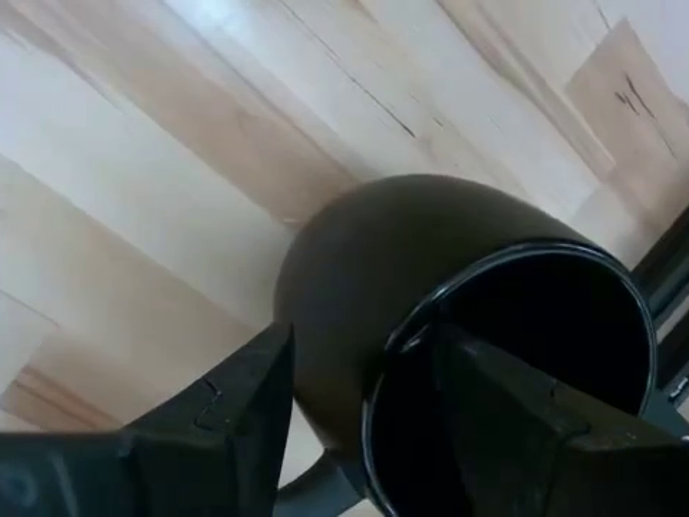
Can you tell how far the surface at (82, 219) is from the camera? Roughly 17.6 cm.
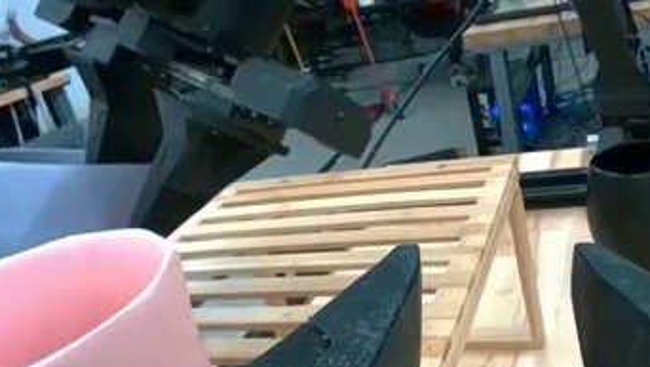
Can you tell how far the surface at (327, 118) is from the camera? Roughly 25.5 cm.
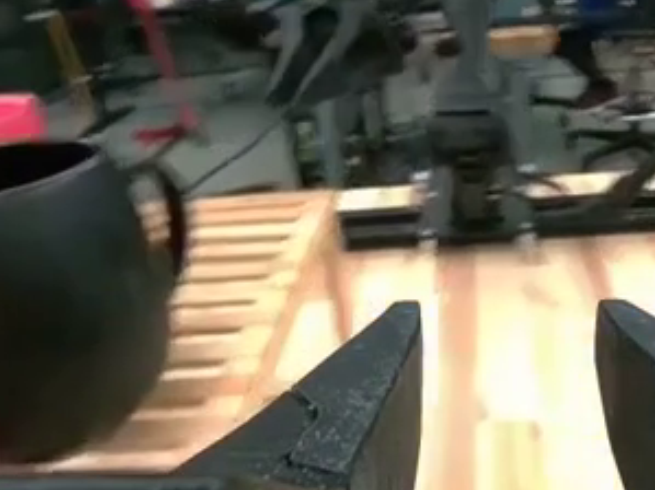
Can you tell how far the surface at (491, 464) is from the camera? Roughly 49.3 cm.
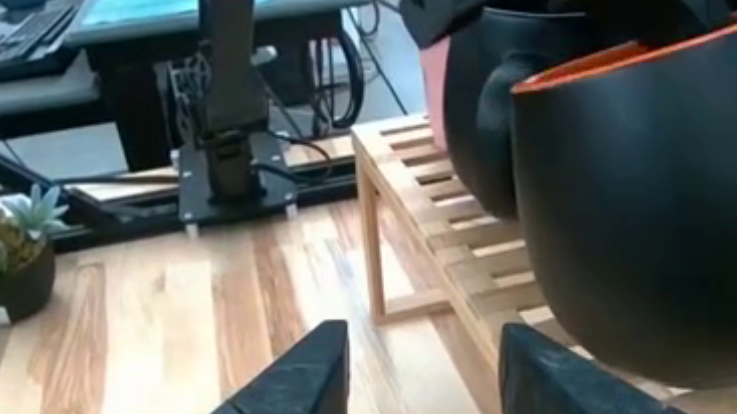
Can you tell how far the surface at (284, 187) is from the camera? Roughly 74.3 cm.
